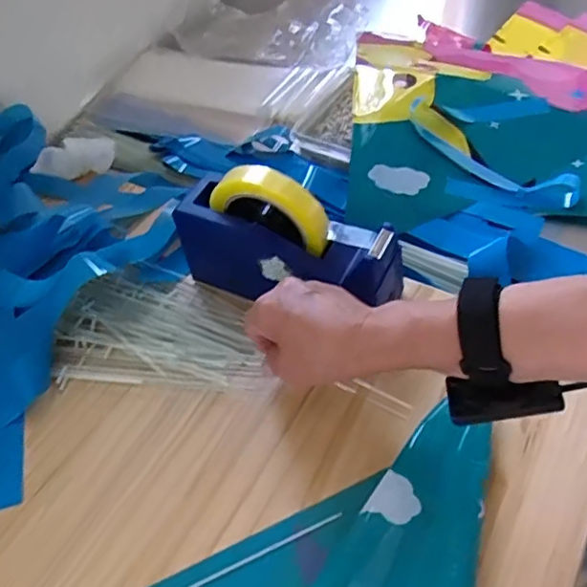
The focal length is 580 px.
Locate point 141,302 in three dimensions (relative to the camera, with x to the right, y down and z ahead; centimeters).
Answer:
(-14.8, 0.9, 56.4)

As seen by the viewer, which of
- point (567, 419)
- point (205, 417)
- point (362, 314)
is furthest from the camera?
point (205, 417)

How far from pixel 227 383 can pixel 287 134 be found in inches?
14.34

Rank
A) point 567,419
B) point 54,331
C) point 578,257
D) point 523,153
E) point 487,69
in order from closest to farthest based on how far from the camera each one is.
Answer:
point 567,419 < point 54,331 < point 578,257 < point 523,153 < point 487,69

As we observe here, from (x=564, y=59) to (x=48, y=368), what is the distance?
781mm

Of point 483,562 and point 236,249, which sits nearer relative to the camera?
point 483,562

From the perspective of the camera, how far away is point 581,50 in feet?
2.694

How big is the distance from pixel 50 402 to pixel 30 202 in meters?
0.253

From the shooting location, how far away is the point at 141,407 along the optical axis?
0.503m

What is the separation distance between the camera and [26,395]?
522 mm

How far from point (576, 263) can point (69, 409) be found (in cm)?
51.5

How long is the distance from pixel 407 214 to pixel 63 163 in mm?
409

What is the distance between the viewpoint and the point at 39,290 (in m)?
0.548

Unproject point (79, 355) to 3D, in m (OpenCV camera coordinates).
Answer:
(-0.198, 0.057, 0.535)

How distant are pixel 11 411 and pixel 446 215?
0.489 m

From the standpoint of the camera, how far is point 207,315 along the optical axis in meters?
0.554

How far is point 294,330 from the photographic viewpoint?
399 mm

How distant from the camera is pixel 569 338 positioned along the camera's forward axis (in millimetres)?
316

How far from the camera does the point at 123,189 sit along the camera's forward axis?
0.685 m

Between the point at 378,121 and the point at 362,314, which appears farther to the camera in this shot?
the point at 378,121

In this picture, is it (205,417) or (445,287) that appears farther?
(445,287)

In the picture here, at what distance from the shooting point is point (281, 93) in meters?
0.774

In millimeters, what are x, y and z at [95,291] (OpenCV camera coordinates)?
(-201, -2, 584)
